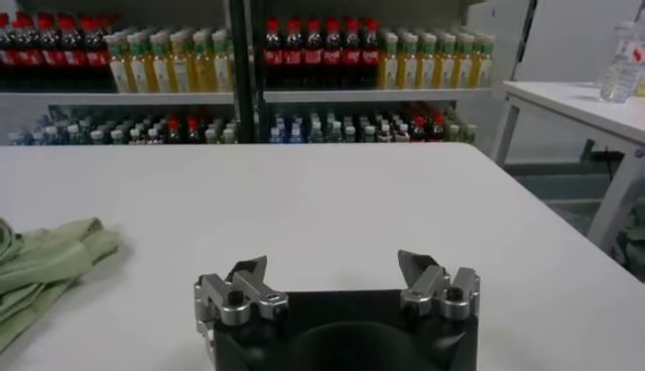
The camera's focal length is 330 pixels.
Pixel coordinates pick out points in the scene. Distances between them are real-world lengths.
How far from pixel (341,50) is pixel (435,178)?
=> 88.8 cm
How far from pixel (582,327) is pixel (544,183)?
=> 221.8 cm
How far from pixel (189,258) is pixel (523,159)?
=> 234.3 cm
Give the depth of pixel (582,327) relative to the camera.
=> 25.9 cm
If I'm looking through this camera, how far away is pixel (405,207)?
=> 41.2 cm
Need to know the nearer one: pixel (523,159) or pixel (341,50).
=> pixel (341,50)
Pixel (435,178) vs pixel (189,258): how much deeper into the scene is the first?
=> 15.4 cm
